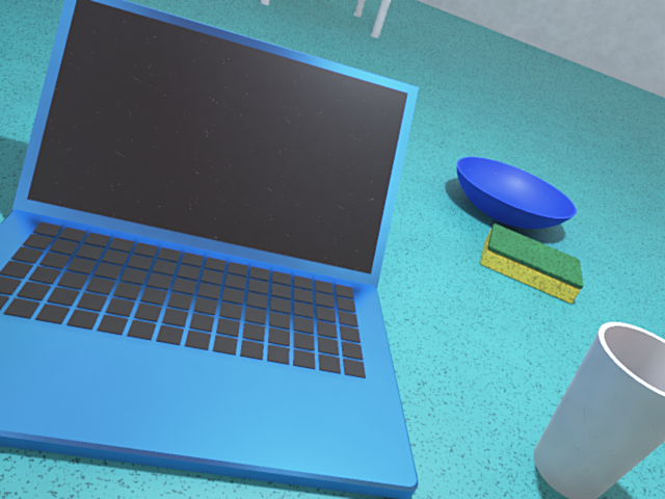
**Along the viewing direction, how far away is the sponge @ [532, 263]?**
~609 mm

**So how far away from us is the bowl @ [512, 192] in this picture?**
~840 mm

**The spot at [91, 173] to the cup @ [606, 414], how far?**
~421 mm

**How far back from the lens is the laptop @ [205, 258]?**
~461 mm

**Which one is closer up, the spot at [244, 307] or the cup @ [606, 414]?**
The cup @ [606, 414]

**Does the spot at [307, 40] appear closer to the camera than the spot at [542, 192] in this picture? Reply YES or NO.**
NO

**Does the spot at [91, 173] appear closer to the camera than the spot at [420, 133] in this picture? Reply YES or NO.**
YES

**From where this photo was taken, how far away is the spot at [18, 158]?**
~530 mm

